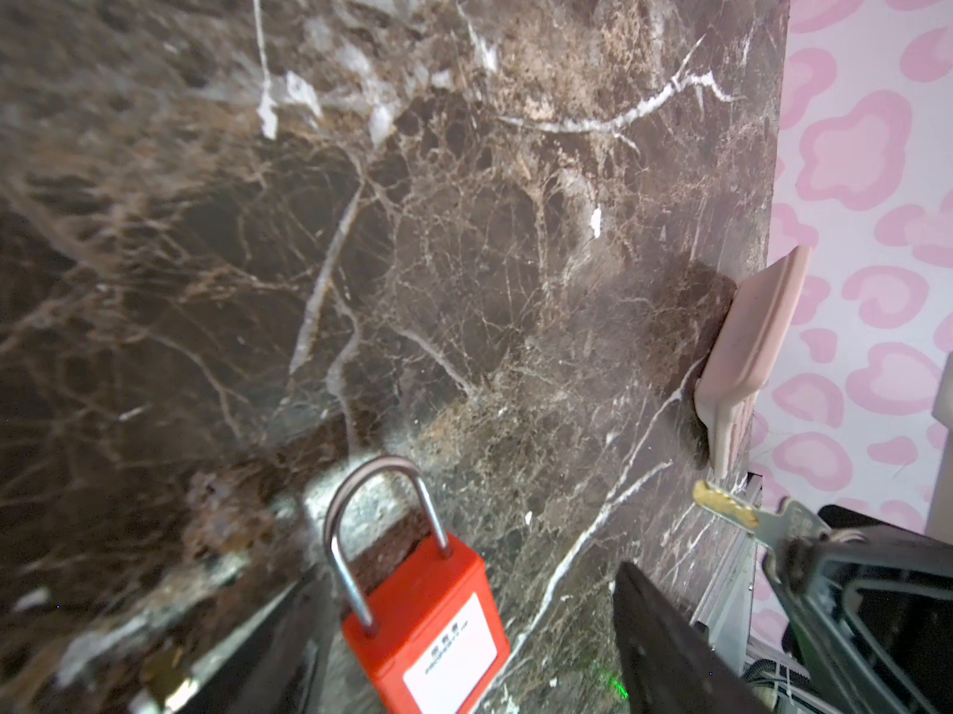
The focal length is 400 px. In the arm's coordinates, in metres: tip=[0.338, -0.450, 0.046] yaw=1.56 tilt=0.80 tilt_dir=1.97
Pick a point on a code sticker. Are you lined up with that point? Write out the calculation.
Code sticker: at (456, 660)
Going straight down, the gripper lands at: (387, 525)
Gap right in the image ≈ 0.010 m
Gap up in the image ≈ -0.037 m
Image right, in the arm's axes = (cos(yaw), sin(yaw)) = (cos(1.56), sin(1.56)) = (0.011, 1.000)
Image up, in the arm's axes = (-sin(yaw), cos(yaw)) = (-1.000, 0.011)
Move = gap right × image right + gap up × image up = 0.010 × (0.011, 1.000) + (-0.037) × (-1.000, 0.011) = (0.037, 0.010) m
Target = tip + move = (0.338, -0.450) + (0.037, 0.010) = (0.375, -0.440) m
Distance to move = √(0.037² + 0.010²) = 0.038 m
Lined up (within 0.02 m)? 0.038 ≥ 0.02, so no
